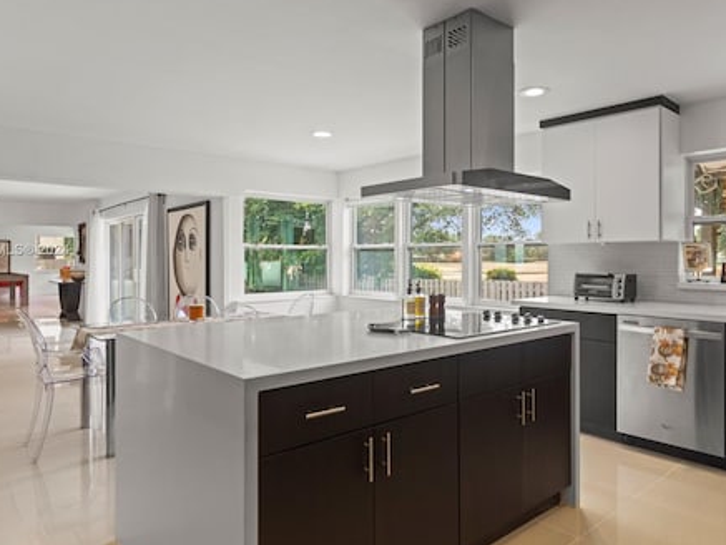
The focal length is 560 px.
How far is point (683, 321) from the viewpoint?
3420mm

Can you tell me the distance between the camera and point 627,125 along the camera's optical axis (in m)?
3.88

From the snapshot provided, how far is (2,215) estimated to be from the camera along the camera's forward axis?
1155 centimetres

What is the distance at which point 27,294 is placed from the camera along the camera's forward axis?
15002mm

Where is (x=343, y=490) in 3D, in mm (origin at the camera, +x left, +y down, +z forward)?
(63, 725, 1883)

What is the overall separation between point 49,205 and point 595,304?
38.3 ft

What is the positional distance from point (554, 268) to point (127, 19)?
3.76 metres

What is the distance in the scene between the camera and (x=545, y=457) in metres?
2.73

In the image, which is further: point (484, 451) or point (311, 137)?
point (311, 137)

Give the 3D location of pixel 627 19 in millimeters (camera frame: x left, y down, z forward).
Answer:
(-1260, -1207, 2541)

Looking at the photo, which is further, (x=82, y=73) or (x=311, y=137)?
(x=311, y=137)

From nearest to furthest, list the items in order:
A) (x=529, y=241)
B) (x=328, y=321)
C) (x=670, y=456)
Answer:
(x=328, y=321) → (x=670, y=456) → (x=529, y=241)

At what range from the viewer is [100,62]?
323 centimetres

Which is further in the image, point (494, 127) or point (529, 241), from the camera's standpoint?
point (529, 241)

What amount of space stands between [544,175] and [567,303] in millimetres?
1092

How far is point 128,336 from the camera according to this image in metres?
2.43

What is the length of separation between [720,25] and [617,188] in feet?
4.93

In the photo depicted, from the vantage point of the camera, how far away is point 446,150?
8.93ft

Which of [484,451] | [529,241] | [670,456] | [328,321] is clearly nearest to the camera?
[484,451]

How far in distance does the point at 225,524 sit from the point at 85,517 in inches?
60.1

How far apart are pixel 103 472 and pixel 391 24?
3041 mm

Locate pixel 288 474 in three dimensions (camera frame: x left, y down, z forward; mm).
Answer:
(225, 616, 1737)

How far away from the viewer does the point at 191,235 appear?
7117 mm
